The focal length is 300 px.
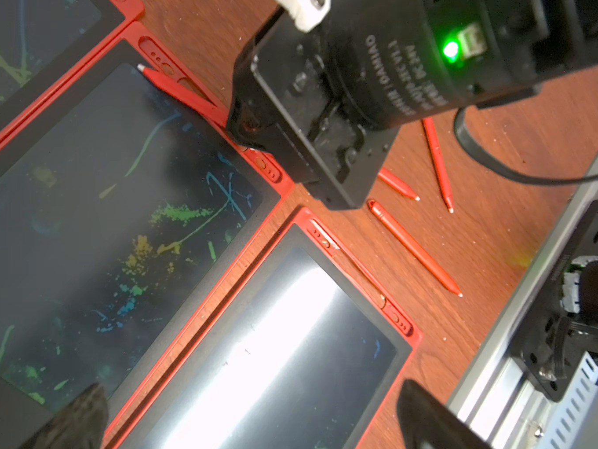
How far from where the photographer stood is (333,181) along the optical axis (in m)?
0.119

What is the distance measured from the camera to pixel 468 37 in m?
0.088

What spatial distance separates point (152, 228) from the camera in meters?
0.171

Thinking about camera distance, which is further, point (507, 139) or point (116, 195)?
point (507, 139)

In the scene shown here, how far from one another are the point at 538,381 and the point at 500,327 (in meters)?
0.053

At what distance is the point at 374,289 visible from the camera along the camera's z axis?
239 millimetres

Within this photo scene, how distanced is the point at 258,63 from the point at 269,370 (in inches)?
6.90

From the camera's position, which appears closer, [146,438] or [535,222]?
[146,438]

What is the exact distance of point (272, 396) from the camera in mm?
199

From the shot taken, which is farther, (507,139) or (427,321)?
(507,139)

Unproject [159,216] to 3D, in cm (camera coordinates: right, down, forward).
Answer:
(-8.7, -0.5, 17.3)

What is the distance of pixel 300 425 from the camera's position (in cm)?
20.7

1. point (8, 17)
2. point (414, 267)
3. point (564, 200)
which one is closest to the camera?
point (8, 17)

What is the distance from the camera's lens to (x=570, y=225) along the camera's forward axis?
0.336m

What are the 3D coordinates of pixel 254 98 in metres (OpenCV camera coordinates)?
(-0.017, -0.042, 0.105)

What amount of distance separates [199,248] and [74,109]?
0.106 metres

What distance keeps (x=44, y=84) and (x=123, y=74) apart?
0.143 feet

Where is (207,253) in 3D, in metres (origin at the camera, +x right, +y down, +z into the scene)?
(-0.060, 0.018, 0.185)

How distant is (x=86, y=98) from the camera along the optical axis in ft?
0.518

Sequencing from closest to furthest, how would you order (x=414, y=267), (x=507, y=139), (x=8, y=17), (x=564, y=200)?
(x=8, y=17)
(x=414, y=267)
(x=507, y=139)
(x=564, y=200)

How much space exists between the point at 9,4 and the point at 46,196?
0.339 ft

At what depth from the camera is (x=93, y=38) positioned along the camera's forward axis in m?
0.161

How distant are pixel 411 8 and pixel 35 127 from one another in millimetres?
189
